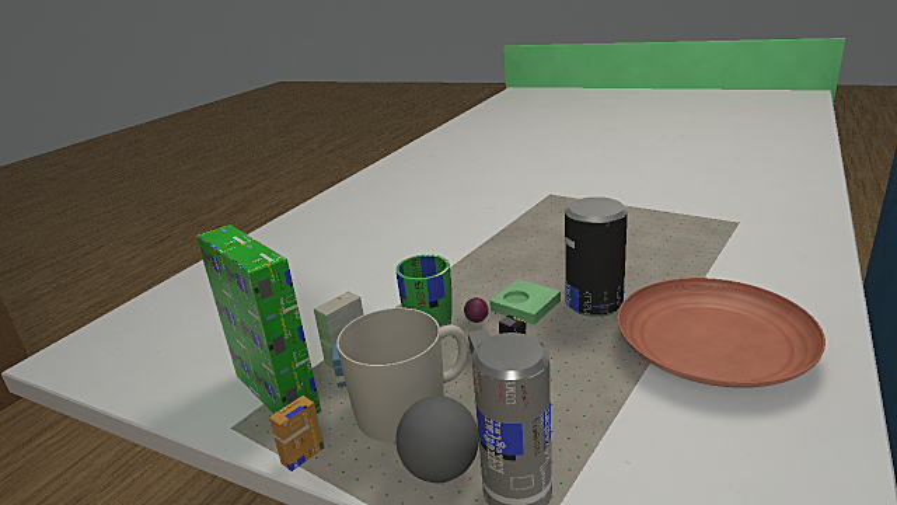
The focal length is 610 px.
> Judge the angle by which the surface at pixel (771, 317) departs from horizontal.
~24 degrees.
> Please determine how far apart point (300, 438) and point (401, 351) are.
~5.1 in.
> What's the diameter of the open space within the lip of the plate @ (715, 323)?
~7.4 in.
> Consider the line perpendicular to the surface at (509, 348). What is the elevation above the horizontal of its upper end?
~90 degrees.
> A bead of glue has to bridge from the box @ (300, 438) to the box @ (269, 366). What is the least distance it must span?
~1.1 in.
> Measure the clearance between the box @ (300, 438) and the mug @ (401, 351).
~1.3 in.
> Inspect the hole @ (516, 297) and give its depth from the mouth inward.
~0.2 in.
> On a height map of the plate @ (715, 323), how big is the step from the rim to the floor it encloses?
~0.8 in.
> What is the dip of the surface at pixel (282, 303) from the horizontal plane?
~90 degrees.
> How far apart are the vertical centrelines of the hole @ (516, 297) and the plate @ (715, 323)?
~8.5 in.
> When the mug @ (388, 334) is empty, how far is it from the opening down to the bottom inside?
~3.3 in.
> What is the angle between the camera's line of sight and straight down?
~64 degrees.
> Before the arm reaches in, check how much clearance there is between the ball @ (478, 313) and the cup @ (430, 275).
~0.5 in.
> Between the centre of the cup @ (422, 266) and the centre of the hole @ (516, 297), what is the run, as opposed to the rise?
~4.1 in.
